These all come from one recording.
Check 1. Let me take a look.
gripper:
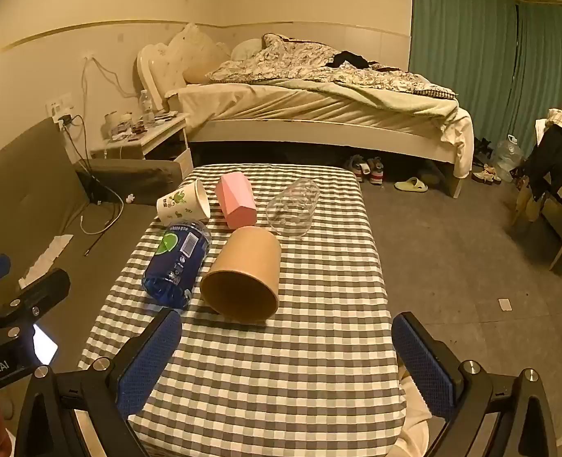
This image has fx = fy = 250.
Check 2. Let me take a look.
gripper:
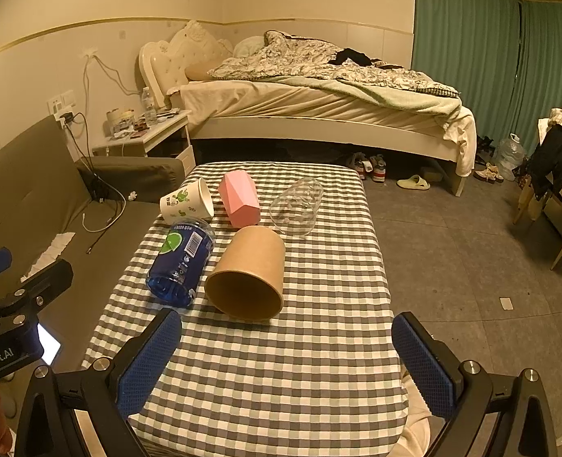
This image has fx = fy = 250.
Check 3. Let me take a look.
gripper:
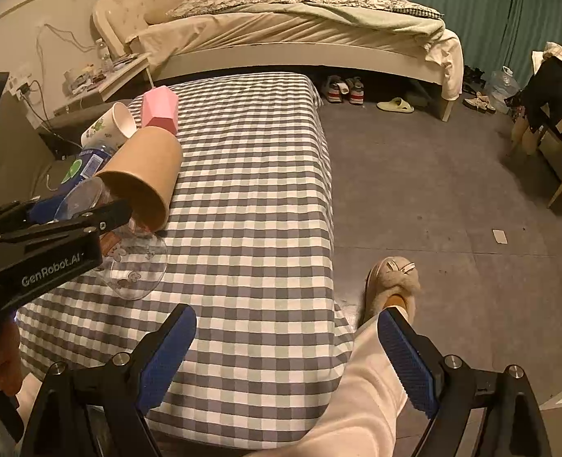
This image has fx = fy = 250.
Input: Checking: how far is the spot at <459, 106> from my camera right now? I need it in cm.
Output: 141.9
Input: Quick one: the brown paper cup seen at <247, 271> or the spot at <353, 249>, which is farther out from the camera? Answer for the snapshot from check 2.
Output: spot at <353, 249>
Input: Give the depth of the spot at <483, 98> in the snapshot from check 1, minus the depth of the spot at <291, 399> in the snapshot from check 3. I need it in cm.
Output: 187.9
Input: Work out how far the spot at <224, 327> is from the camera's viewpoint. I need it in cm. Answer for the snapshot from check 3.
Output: 17.7
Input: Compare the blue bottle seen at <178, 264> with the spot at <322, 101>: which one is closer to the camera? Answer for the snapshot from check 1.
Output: blue bottle seen at <178, 264>
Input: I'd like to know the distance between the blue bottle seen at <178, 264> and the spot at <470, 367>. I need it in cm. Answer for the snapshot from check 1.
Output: 28.4
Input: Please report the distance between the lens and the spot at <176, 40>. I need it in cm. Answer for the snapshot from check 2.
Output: 134.0
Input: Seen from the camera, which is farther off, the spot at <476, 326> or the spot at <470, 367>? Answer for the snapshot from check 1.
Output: spot at <476, 326>
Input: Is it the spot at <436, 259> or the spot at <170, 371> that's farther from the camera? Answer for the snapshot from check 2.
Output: spot at <436, 259>
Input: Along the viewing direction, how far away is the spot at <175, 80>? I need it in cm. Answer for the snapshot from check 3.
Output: 126.7
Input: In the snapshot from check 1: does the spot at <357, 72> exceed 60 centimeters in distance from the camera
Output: yes
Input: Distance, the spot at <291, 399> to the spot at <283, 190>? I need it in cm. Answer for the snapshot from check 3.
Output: 18.9
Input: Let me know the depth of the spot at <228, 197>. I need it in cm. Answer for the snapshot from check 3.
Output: 25.2
